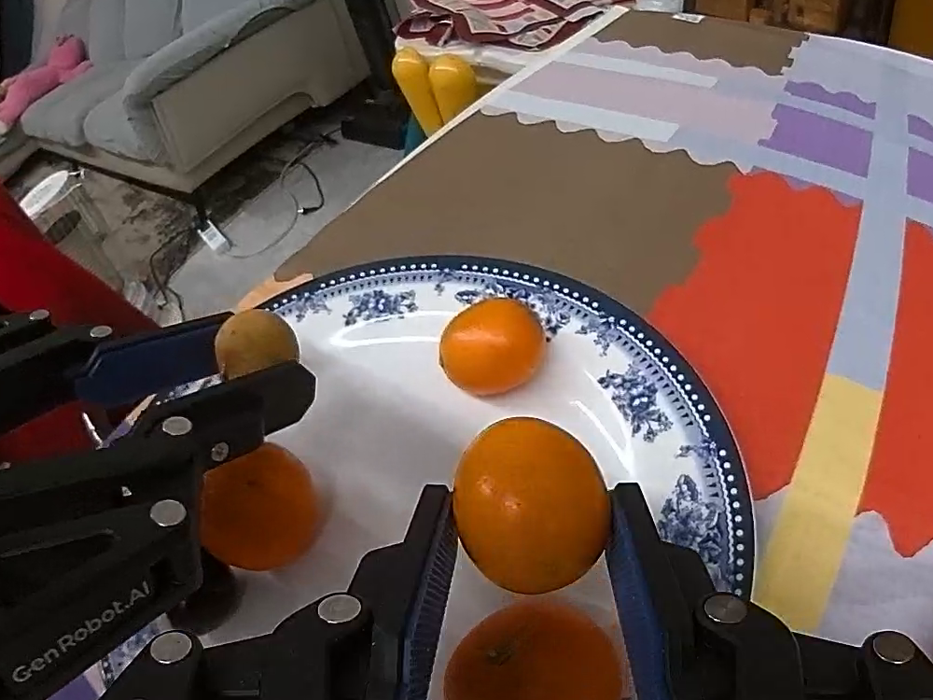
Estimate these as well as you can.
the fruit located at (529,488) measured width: 3 centimetres.
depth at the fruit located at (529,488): 10 centimetres.
